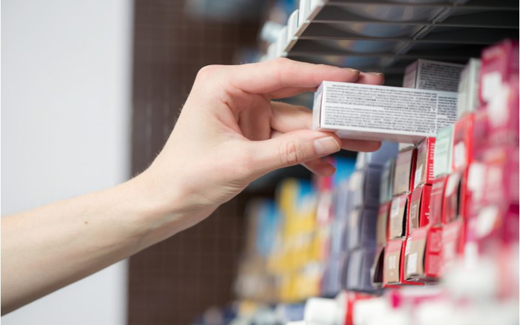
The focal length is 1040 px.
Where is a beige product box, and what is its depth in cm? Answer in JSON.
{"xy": [381, 111], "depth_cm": 76.1}
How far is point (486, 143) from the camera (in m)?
0.640
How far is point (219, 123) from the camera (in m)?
0.857
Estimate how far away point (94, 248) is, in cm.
95.5
